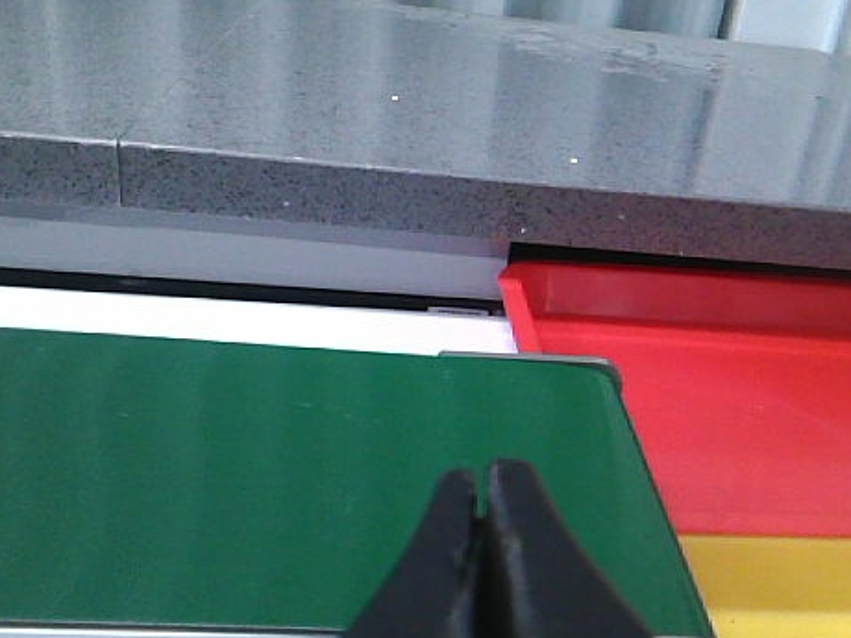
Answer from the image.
I need the approach-axis distance from the fingertips to the shallow red plastic tray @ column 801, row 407. 0.358 m
The shallow red plastic tray left of the gripper? (Y/N) N
